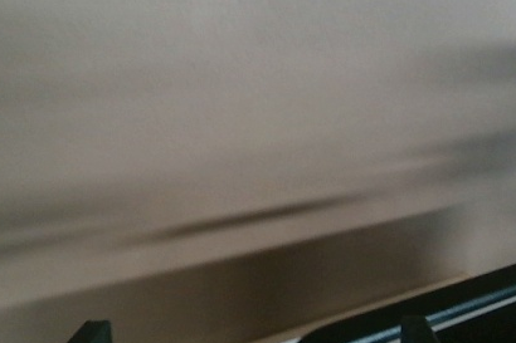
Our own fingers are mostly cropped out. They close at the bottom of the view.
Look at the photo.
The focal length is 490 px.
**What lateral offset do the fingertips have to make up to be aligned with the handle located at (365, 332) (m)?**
It's 0.044 m right.

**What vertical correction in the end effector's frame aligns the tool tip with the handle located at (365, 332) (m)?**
Move the gripper 0.025 m down.

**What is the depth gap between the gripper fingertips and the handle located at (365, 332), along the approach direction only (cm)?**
4.8 cm or so.

